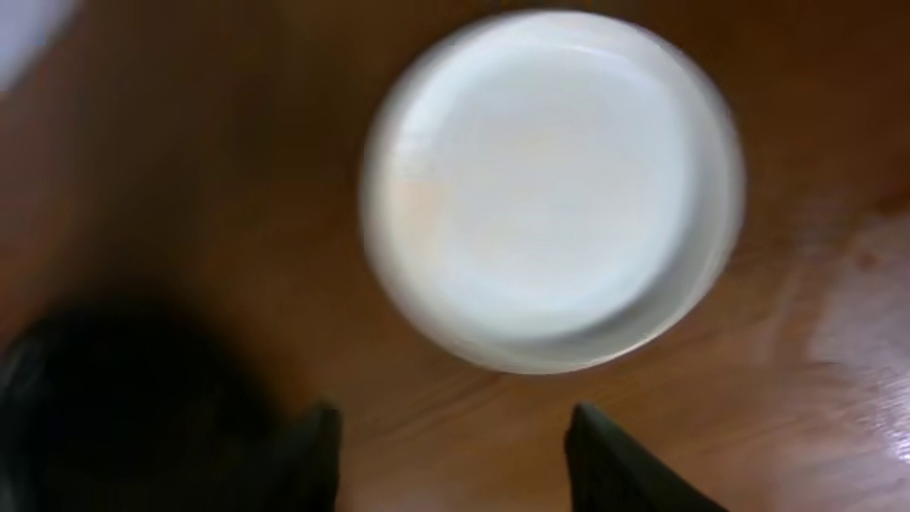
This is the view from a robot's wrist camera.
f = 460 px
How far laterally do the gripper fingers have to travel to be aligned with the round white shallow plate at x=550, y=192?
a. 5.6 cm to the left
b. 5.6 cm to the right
b.
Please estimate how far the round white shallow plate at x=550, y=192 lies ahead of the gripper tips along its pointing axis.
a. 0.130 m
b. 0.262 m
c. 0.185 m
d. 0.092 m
c.
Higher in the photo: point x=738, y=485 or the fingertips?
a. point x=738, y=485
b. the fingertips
b.
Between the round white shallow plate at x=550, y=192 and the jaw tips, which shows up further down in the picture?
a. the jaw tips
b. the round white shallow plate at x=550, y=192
a.
